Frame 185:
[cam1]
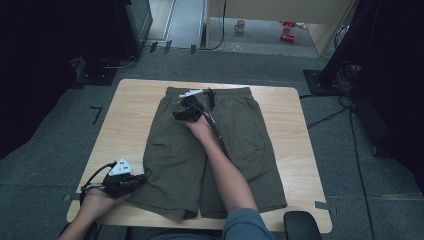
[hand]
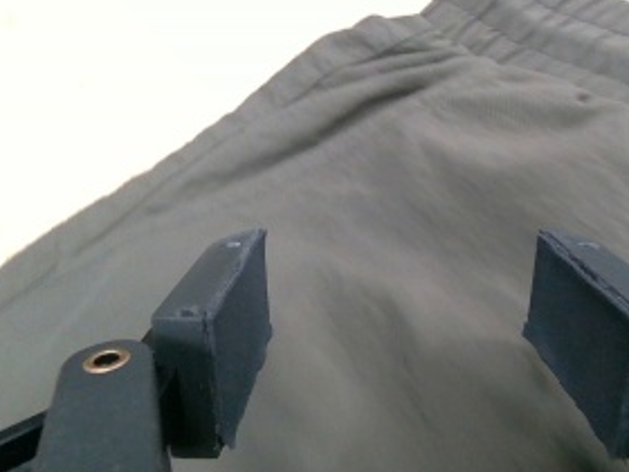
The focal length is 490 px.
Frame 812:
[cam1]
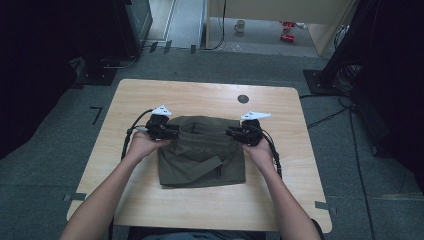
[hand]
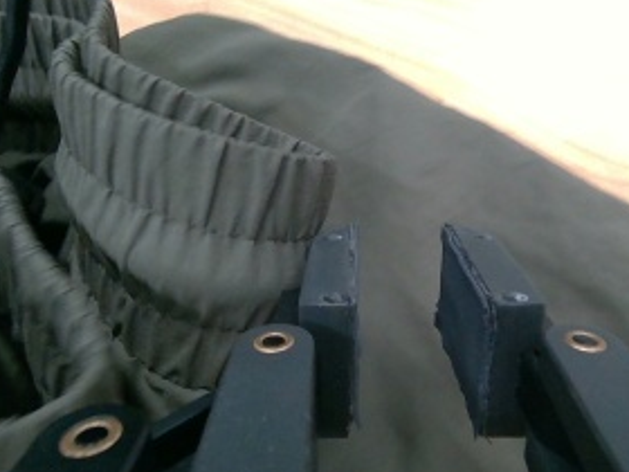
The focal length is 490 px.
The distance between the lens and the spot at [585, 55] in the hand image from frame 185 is 16.6 cm.
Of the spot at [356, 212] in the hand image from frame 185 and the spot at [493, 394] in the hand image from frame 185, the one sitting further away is the spot at [356, 212] in the hand image from frame 185.
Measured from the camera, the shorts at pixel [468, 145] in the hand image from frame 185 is 15.1 cm away.
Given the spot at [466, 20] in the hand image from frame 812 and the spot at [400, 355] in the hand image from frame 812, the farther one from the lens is the spot at [466, 20] in the hand image from frame 812.
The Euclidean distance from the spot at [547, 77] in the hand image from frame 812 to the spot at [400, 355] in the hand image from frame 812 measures 14.7 cm.
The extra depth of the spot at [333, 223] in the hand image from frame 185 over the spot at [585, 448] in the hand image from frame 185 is 6.0 cm.
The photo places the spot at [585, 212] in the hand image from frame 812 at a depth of 16.0 cm.
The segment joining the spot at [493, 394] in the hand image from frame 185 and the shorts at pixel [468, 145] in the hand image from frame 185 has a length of 7.7 cm.
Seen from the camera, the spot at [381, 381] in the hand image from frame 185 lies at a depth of 12.1 cm.
